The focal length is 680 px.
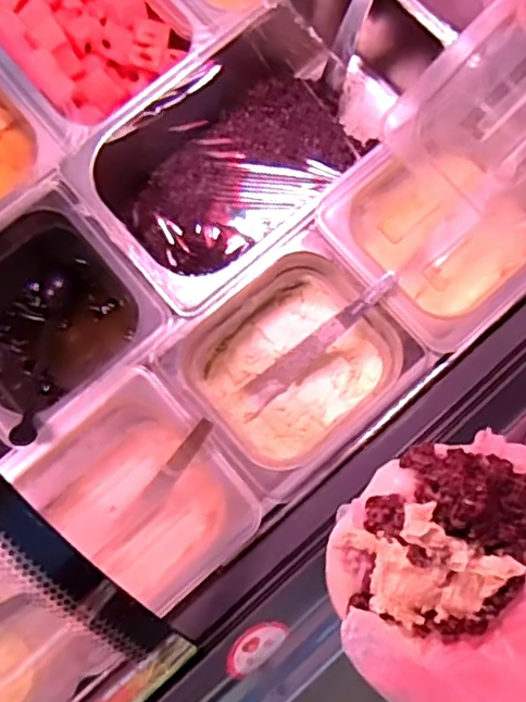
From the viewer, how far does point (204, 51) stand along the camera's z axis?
0.574m

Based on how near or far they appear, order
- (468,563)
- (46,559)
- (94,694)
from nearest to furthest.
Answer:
1. (468,563)
2. (46,559)
3. (94,694)

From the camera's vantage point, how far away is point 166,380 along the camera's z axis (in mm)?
524

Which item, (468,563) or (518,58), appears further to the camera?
(518,58)

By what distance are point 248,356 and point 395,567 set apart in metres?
0.307

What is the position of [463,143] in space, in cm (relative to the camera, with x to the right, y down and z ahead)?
(16.5, -17.0, 54.8)

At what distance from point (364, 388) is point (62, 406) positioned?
0.247 metres

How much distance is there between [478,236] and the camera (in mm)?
540

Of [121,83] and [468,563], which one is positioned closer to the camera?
[468,563]

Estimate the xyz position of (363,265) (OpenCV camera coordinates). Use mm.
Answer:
(80, -68, 533)

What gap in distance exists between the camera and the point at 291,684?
584mm

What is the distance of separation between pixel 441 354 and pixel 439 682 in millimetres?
280

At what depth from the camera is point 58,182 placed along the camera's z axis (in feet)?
1.832

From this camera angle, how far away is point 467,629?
0.328 metres

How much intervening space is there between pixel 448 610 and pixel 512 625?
0.035 metres

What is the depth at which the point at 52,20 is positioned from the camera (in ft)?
1.975

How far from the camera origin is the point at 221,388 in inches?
23.89

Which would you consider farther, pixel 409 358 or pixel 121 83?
pixel 121 83

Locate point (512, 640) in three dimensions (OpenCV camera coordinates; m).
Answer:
(0.121, 0.140, 0.328)

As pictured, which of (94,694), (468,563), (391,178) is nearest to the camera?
(468,563)

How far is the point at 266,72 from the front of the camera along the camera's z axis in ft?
2.118

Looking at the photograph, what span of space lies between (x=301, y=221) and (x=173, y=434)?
196mm

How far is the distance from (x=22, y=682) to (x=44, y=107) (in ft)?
1.467
